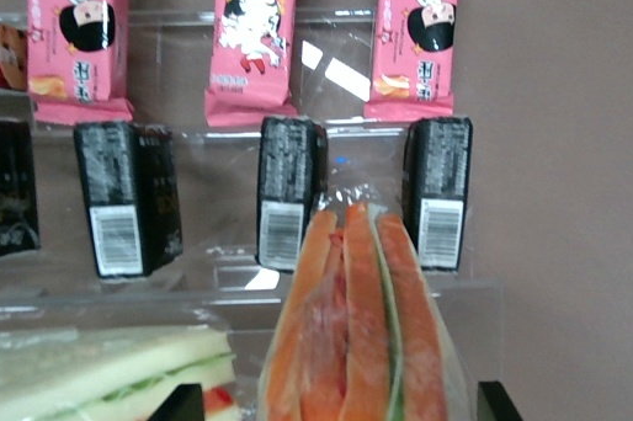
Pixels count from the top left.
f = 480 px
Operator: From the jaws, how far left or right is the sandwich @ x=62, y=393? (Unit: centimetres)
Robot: left: 10 centimetres
